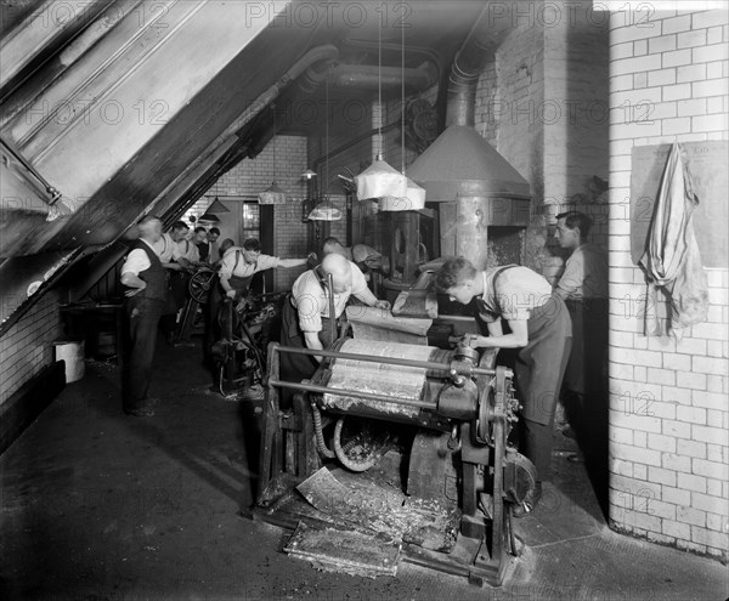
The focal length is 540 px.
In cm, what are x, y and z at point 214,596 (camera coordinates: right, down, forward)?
(-80, 158, 285)

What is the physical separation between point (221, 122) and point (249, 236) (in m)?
9.28

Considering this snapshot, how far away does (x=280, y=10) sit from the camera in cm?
336

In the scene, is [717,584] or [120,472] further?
[120,472]

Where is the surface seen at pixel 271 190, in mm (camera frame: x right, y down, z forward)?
(-1622, -1930, 9344)

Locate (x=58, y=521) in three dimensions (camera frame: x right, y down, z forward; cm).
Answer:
(-201, 146, 353)

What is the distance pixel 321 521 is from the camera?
135 inches

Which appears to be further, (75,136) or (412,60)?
(412,60)

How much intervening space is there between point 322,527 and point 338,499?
0.78 ft

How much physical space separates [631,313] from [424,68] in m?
5.80

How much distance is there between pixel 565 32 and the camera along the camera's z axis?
5680 millimetres

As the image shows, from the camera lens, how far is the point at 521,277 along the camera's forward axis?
3846mm

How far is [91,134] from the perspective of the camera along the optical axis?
2980 millimetres

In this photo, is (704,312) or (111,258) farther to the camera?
(111,258)

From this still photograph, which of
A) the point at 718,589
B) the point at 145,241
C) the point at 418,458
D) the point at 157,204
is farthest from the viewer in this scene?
the point at 157,204

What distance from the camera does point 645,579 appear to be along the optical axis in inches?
117

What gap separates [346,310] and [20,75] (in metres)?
2.86

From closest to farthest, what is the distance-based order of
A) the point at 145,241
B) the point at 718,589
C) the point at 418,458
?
the point at 718,589, the point at 418,458, the point at 145,241

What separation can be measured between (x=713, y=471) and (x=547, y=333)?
4.39ft

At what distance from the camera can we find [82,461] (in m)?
4.43

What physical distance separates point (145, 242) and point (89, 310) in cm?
225

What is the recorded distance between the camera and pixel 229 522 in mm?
3566

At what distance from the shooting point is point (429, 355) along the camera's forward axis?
3.45 metres
